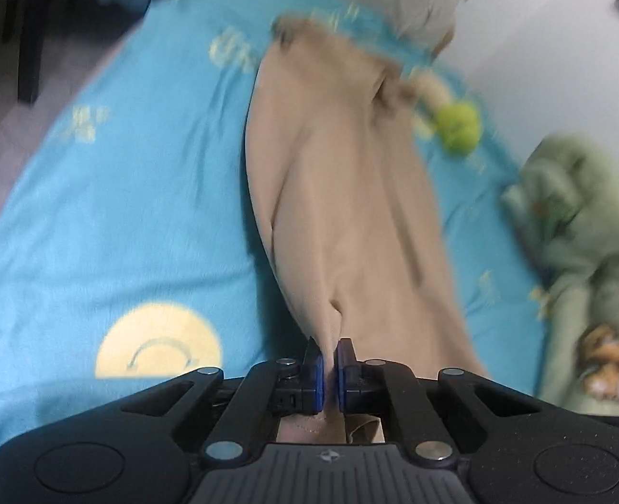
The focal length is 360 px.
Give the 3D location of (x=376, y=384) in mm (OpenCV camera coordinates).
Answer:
(20, 40, 101)

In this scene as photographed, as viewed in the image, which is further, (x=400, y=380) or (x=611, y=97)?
(x=611, y=97)

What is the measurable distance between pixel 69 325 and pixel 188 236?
9.9cm

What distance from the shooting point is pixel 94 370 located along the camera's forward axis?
15.2 cm

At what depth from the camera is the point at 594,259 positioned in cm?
46.0

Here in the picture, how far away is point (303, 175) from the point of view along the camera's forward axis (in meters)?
0.25

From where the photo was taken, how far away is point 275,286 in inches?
9.42

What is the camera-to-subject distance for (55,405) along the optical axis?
5.15 inches

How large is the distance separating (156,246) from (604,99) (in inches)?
50.07

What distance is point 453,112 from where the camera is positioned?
612mm

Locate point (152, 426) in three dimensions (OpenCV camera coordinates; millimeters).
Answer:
(-34, 36, 64)

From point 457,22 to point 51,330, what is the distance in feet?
5.06

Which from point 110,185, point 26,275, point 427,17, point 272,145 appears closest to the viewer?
point 26,275

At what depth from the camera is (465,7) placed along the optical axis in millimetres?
1060

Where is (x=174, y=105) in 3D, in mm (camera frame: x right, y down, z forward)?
(-126, -134, 292)

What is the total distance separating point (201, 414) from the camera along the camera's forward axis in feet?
0.26

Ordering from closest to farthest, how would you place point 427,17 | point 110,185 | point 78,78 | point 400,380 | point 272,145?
point 400,380 → point 110,185 → point 272,145 → point 78,78 → point 427,17

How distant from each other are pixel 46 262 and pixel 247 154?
169mm

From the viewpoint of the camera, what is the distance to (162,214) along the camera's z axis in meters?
0.23

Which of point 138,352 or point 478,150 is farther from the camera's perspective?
point 478,150

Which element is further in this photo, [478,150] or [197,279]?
[478,150]

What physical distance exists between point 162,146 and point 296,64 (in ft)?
0.71

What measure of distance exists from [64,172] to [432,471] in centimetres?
27.2
